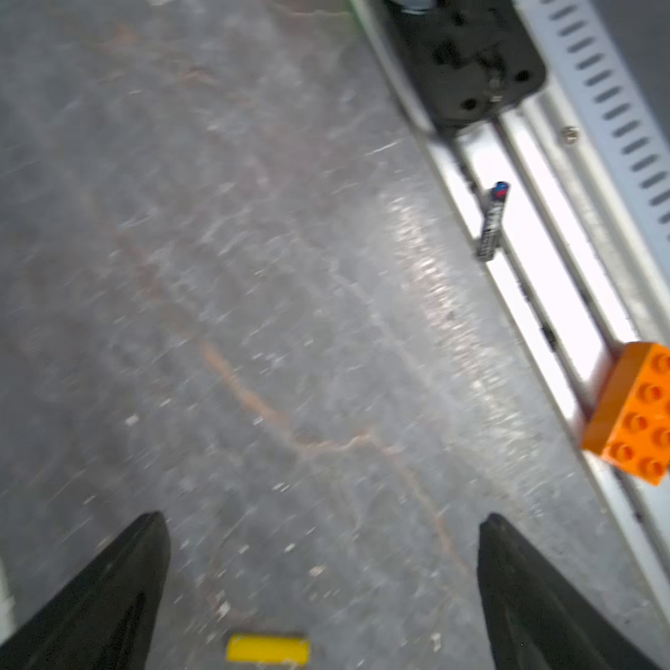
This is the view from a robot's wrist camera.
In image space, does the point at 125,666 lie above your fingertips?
No.
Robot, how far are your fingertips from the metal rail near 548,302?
19.2cm.
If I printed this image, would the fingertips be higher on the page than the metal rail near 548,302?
No.
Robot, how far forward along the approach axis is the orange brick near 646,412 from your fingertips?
9.0cm.
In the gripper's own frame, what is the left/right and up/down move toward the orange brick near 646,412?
Right by 17.0cm, down by 3.7cm.
